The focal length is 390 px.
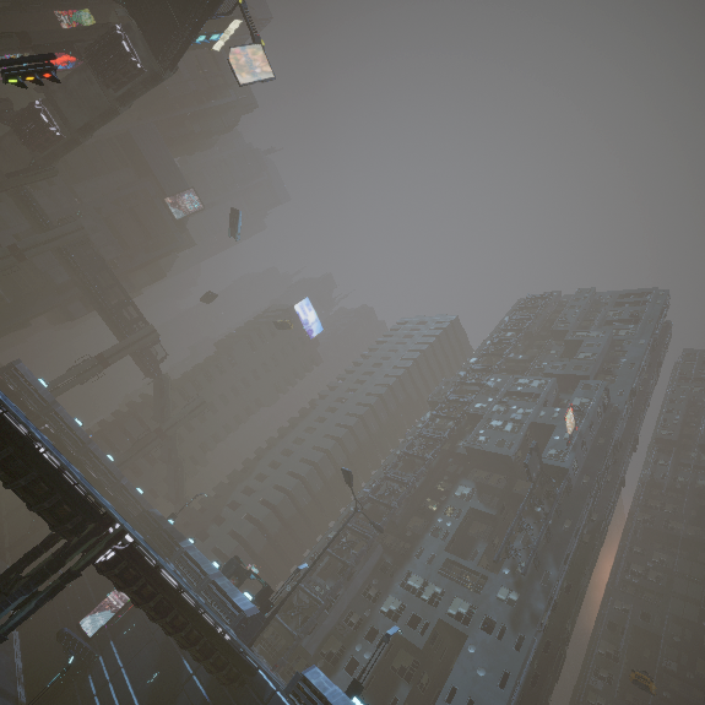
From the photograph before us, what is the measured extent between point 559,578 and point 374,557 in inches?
709

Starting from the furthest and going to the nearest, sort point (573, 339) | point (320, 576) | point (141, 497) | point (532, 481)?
1. point (573, 339)
2. point (141, 497)
3. point (320, 576)
4. point (532, 481)

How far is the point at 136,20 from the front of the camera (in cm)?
3616

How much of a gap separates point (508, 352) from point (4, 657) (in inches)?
2598

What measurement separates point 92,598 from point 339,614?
2256 cm

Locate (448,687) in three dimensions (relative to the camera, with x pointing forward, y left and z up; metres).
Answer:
(30.04, -7.60, -26.51)

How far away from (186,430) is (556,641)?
228 ft

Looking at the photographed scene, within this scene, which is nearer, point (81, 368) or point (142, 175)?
point (81, 368)

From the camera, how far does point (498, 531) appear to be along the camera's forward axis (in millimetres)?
42057

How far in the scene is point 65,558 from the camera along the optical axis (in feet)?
55.6

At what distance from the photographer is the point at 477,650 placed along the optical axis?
31.4 meters

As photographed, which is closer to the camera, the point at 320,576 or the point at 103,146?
the point at 320,576

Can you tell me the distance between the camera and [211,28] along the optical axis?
6453cm

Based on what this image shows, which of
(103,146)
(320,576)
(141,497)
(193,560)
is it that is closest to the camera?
(193,560)

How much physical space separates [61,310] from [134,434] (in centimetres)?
2499

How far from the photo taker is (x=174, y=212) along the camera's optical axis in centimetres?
7939

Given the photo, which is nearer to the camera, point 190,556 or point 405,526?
point 190,556

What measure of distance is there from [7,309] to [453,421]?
6901cm

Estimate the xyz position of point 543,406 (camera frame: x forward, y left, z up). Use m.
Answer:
(49.90, -24.65, -7.07)

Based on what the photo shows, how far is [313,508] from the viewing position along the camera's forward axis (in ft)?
204

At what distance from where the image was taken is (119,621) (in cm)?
3106

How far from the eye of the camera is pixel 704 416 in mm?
69057

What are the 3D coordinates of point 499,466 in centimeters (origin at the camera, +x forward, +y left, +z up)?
(4595, -1755, -1367)
